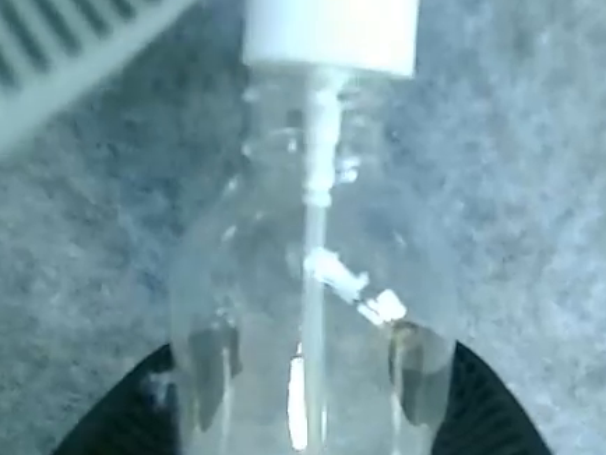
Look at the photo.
3D distance between pixel (337, 342) and pixel (98, 147)	5.4 centimeters.
pixel (528, 444) z distance from camera	8.7 centimeters.
pixel (98, 173) depth from viewpoint	11.4 centimeters.
